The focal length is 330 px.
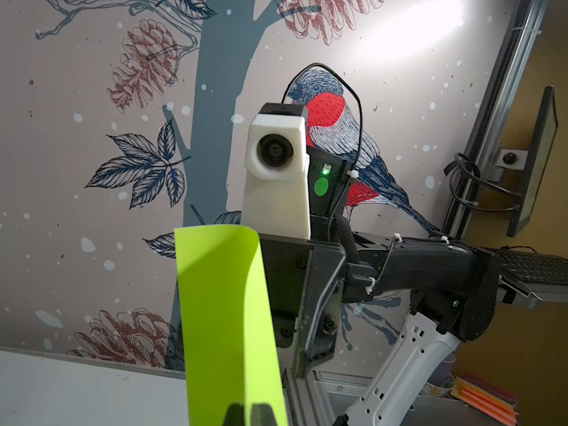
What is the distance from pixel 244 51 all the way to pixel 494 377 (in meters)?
1.02

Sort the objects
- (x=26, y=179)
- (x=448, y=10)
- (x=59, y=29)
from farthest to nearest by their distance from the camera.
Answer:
(x=448, y=10), (x=26, y=179), (x=59, y=29)

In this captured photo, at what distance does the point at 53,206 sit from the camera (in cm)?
65.1

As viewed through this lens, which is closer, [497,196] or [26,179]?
[26,179]

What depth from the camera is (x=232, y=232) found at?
113 mm

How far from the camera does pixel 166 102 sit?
0.64 metres

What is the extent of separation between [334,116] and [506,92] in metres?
0.34

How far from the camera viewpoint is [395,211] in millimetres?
766

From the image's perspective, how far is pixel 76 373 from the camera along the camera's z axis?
63.3 centimetres

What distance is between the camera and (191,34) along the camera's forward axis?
62.2cm

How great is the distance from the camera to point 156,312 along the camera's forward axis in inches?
29.06

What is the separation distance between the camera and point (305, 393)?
0.75 metres

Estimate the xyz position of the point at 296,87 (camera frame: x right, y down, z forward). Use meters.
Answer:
(0.020, -0.233, 0.673)

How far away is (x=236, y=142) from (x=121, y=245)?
1.083ft

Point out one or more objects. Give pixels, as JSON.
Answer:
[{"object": "sheet", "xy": [228, 331]}]

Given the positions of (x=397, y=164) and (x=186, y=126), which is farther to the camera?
(x=397, y=164)

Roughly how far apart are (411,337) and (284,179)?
15.40 inches

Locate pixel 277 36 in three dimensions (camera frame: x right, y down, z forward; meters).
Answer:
(-0.017, -0.315, 0.646)
